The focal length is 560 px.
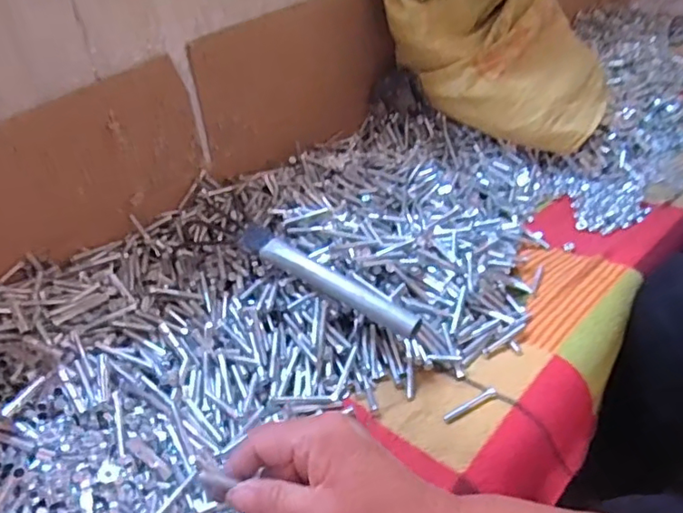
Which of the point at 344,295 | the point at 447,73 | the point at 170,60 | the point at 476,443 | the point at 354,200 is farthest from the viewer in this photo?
the point at 447,73

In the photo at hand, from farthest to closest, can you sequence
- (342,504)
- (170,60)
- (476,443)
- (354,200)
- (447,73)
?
(447,73)
(354,200)
(170,60)
(476,443)
(342,504)

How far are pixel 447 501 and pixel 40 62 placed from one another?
52.7 cm

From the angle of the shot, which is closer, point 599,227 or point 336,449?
point 336,449

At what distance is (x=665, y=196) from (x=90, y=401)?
0.845 metres

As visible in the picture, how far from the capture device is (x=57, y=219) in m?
0.606

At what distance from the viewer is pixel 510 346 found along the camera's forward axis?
59.4 cm

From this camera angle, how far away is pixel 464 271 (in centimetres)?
63.8

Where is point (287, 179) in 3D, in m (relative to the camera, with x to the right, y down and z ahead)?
(-0.071, -0.102, 0.742)

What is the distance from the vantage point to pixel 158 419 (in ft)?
1.642

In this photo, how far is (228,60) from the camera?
0.704 metres

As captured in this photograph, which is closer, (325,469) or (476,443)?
(325,469)

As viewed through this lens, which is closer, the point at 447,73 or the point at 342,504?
the point at 342,504

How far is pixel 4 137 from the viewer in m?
0.539

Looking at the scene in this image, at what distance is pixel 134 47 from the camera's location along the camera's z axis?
0.602m

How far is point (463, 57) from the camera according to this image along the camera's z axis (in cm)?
83.7

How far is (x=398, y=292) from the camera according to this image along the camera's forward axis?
0.617 meters

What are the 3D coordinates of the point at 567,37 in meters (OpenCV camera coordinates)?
(0.409, -0.396, 1.021)

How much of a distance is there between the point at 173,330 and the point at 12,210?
20.1cm

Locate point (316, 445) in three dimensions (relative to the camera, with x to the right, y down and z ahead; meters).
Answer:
(-0.013, 0.100, 0.300)

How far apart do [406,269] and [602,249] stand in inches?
12.24

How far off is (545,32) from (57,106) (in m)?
0.773

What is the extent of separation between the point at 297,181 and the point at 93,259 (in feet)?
0.870
